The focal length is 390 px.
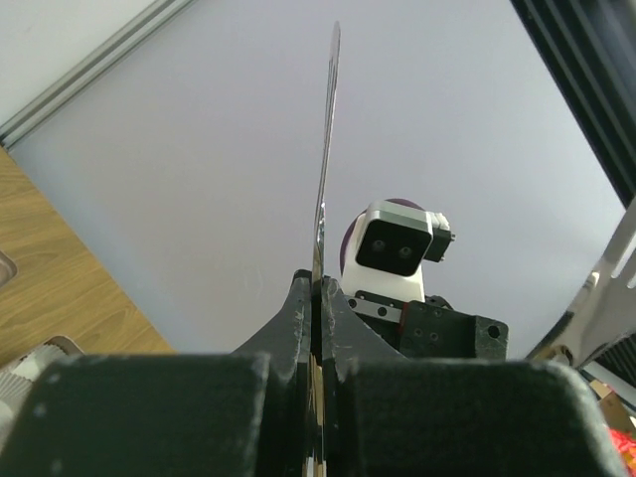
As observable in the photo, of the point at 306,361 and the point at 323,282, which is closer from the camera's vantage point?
the point at 306,361

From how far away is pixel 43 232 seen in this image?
653 mm

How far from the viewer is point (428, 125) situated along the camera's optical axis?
30.40 inches

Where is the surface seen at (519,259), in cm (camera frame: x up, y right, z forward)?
(-3.9, 42.4, 82.8)

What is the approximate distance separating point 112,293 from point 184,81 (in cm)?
42.1

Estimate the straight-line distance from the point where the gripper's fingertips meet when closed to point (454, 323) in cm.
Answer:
13.5

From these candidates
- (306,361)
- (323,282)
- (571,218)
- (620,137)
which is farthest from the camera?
(620,137)

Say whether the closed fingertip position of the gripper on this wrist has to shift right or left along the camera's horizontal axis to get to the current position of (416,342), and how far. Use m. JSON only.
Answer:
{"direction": "right", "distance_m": 0.060}

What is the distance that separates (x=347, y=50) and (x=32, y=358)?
0.700 meters

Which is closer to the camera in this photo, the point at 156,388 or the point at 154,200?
the point at 156,388

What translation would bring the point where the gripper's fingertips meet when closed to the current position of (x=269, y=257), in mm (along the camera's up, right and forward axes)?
(-16, -105, 658)

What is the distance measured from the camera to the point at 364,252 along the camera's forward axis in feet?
0.850

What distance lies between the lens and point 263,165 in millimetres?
774

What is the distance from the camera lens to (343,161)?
77.8cm

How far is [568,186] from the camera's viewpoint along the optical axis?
2.641 ft

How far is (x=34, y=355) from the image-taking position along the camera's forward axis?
45.3 centimetres

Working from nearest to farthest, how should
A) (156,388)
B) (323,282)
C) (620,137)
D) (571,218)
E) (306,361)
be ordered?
(156,388), (306,361), (323,282), (571,218), (620,137)

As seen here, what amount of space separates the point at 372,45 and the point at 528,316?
66.0 centimetres

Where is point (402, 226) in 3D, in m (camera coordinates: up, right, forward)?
(0.010, 0.051, 0.244)

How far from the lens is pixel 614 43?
95.30 inches

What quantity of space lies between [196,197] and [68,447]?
78.9 centimetres

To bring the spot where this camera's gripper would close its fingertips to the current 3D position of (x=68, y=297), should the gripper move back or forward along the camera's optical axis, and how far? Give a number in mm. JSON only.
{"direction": "forward", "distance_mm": 462}

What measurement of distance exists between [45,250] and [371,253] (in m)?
0.611

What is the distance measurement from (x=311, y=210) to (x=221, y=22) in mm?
393

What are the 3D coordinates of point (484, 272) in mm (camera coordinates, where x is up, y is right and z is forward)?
(-67, 350, 830)

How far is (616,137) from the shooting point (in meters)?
2.676

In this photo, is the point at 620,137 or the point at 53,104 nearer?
the point at 53,104
